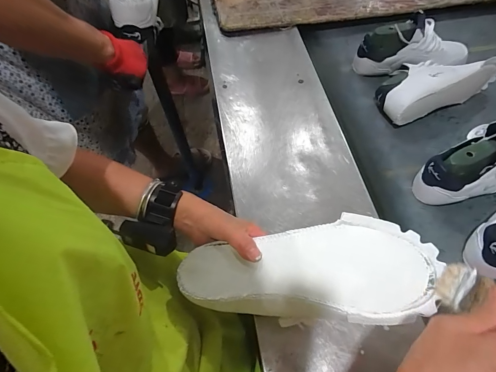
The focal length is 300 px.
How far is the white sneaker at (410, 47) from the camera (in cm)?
70.8
